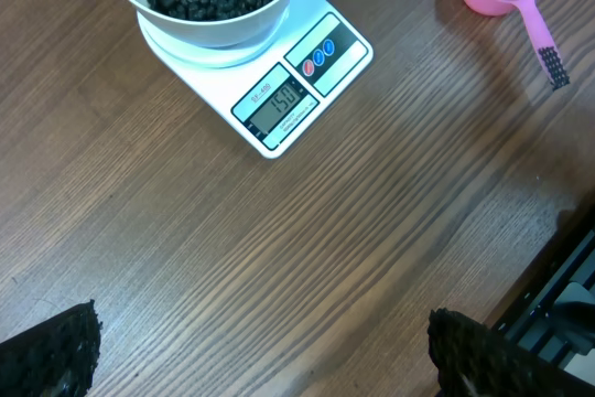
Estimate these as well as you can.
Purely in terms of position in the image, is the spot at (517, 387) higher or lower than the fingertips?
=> lower
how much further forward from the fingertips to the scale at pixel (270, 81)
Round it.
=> 28 centimetres
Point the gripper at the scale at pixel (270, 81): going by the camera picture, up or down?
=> up
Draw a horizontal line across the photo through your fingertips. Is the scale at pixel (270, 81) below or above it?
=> above
